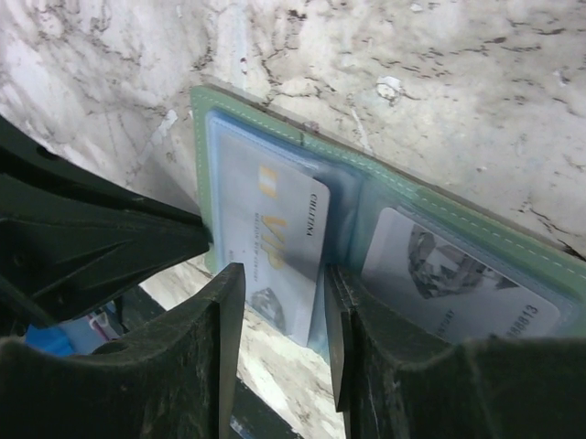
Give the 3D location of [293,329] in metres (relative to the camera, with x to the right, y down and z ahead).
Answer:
(0.000, 0.049, 0.175)

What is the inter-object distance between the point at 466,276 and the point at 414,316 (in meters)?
0.025

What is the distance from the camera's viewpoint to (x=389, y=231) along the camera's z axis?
0.122 metres

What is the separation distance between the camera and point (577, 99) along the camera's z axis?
83 mm

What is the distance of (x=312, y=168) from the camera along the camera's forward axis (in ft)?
0.432

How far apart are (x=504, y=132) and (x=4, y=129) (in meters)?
0.191

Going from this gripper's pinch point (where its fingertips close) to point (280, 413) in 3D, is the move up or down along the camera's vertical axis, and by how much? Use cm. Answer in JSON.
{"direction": "down", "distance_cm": 10.3}

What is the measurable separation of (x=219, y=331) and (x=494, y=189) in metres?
0.080

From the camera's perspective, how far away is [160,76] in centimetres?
18.8

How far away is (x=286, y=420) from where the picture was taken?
0.247 metres

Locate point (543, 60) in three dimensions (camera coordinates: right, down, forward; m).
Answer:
(0.055, -0.035, 0.085)

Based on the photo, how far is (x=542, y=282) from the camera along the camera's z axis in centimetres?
10.0

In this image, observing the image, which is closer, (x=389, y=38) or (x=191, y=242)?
(x=389, y=38)

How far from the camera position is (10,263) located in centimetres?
16.4

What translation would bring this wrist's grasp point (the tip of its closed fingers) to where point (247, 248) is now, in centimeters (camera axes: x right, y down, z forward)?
(-1.7, -0.7, 2.3)

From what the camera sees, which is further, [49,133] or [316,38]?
[49,133]

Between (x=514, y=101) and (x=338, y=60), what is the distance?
0.052 metres

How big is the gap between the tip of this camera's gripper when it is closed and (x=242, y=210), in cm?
3.3

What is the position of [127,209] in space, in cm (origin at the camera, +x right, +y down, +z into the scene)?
(-7.7, -0.4, 18.7)

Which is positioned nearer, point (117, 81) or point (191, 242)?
point (191, 242)

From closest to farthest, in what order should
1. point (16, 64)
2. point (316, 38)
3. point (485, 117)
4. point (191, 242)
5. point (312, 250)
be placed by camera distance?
1. point (485, 117)
2. point (316, 38)
3. point (312, 250)
4. point (191, 242)
5. point (16, 64)

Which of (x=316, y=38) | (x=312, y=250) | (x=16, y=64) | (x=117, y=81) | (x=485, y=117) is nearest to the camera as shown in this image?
(x=485, y=117)

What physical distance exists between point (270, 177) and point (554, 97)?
0.089m

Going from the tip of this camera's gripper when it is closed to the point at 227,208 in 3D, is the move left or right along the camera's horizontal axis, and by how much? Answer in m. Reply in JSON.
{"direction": "left", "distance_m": 0.025}

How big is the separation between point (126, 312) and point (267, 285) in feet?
0.890

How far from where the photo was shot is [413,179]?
0.118 m

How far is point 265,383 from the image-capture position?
24.6 centimetres
